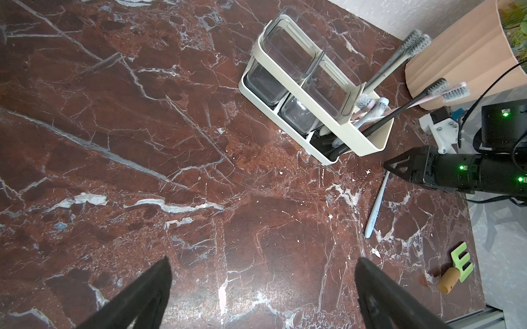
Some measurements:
Q: Check whether the toothbrush at (372, 220) sits less than 30 centimeters away from the jaw tips. Answer yes or no.
A: No
